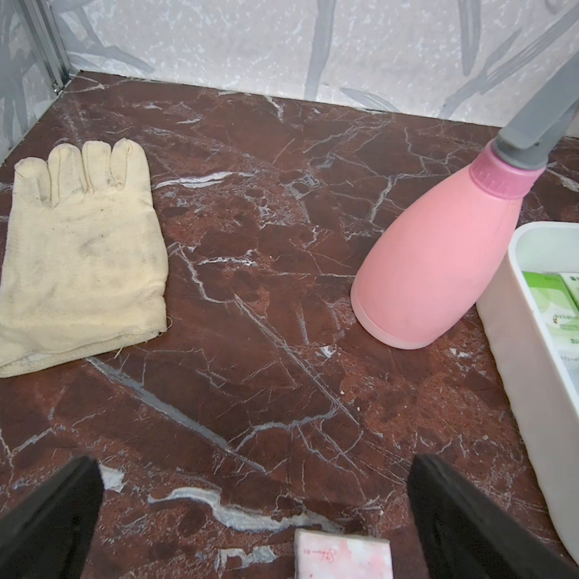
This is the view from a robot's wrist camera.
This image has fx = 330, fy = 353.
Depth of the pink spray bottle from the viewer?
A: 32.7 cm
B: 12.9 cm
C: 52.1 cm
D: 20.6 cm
D
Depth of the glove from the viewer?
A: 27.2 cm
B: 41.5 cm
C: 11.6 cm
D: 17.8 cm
A
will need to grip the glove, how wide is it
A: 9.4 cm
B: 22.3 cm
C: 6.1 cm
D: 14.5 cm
D
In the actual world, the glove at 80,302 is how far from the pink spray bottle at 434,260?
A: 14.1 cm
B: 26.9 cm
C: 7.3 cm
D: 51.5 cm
B
